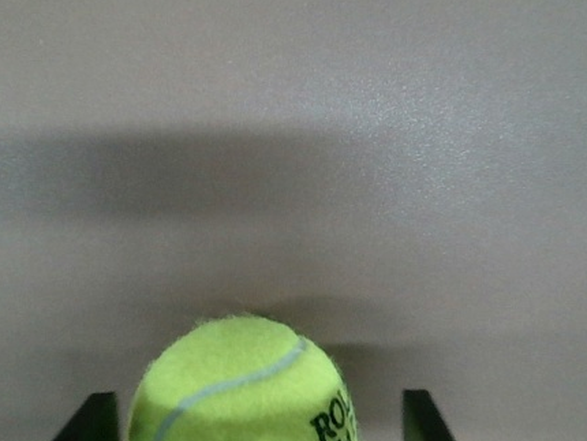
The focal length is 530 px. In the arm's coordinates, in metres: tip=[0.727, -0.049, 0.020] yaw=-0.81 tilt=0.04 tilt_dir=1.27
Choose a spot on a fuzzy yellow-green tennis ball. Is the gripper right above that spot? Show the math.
Fuzzy yellow-green tennis ball: at (243, 426)
Going straight down, the gripper lands at: (260, 404)
Error right in the image ≈ -0.003 m
Error up in the image ≈ 0.007 m, ignoring height (the point only appears below the landing spot because of the viewpoint)
Image right, in the arm's axes = (cos(yaw), sin(yaw)) = (cos(-0.81), sin(-0.81)) = (0.689, -0.724)
Image up, in the arm's axes = (-sin(yaw), cos(yaw)) = (0.724, 0.689)
Move = error right × image right + error up × image up = -0.003 × (0.689, -0.724) + 0.007 × (0.724, 0.689) = (0.003, 0.007) m
Target = tip + move = (0.727, -0.049) + (0.003, 0.007) = (0.730, -0.042) m
Length of the move = √(0.003² + 0.007²) = 0.008 m
Lined up (within 0.02 m)? 0.008 < 0.02, so yes
